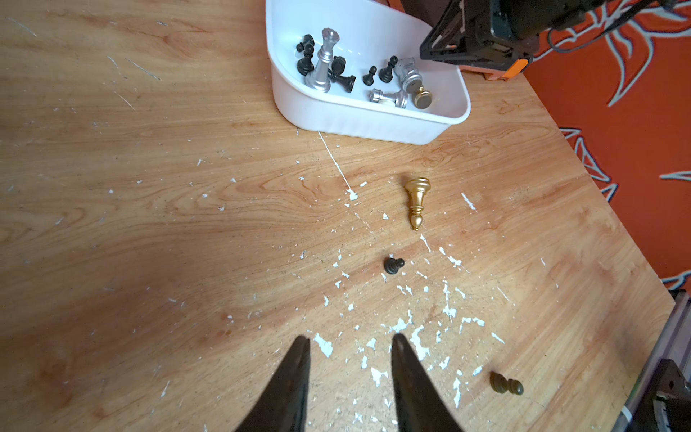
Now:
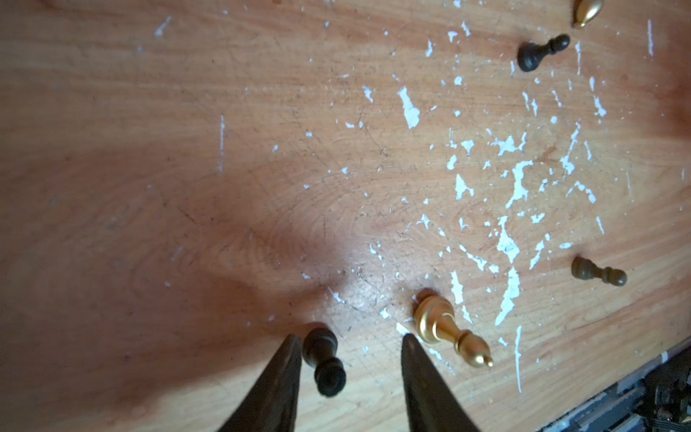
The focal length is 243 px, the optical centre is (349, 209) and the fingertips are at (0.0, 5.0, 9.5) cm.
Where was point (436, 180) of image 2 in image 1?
[357, 381]
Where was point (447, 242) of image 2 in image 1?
[381, 424]
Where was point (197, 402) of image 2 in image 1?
out of view
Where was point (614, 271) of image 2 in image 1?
[513, 382]
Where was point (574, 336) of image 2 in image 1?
out of view
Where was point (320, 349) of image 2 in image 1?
out of view
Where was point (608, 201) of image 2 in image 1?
[494, 316]
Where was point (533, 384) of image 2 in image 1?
out of view
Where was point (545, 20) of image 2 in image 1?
[394, 237]
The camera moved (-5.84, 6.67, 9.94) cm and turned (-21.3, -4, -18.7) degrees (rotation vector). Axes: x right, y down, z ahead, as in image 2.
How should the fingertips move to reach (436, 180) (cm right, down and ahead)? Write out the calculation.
Same point in image 1: (357, 381)
Lens distortion: small
With the camera's turn undone = (357, 381) rotated by (21.3, 4, 18.7) degrees = (338, 268)
Disparity in x = 338 − 436 = -98 px
Pixels from centre = 338 − 349 = -11 px
Depth = (focal length × move right − pixels from centre × move ahead) ÷ disparity = (243 × (-5.84) − (-11) × 9.94) ÷ (-98) = (-1419.12 − (-109.34)) ÷ (-98) = -1309.78 ÷ (-98) = 13.4 cm
Right of the camera = (x − centre x) × depth ÷ focal length = (436 − 349) × 13.4 ÷ 243 = 4.8 cm
Down from the camera = (y − centre y) × depth ÷ focal length = (180 − 209) × 13.4 ÷ 243 = -1.6 cm
From the fingertips = (right, down, depth) − fingertips = (4.8, -1.6, 13.4) − (0.0, 5.0, 9.5) = (4.8, -6.6, 3.9) cm
Is that point where the fingertips would close? no
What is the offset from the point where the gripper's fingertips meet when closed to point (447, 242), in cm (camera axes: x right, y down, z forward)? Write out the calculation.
Same point in image 1: (381, 424)
Lens distortion: small
With the camera's turn undone = (381, 424) rotated by (21.3, 4, 18.7) degrees = (346, 301)
Disparity in x = 346 − 447 = -101 px
Pixels from centre = 346 − 349 = -3 px
Depth = (focal length × move right − pixels from centre × move ahead) ÷ disparity = (243 × (-5.84) − (-3) × 9.94) ÷ (-101) = (-1419.12 − (-29.82)) ÷ (-101) = -1389.3 ÷ (-101) = 13.8 cm
Right of the camera = (x − centre x) × depth ÷ focal length = (447 − 349) × 13.8 ÷ 243 = 5.6 cm
Down from the camera = (y − centre y) × depth ÷ focal length = (242 − 209) × 13.8 ÷ 243 = 1.9 cm
From the fingertips = (right, down, depth) − fingertips = (5.6, 1.9, 13.8) − (0.0, 5.0, 9.5) = (5.6, -3.1, 4.3) cm
Is that point where the fingertips would close? no
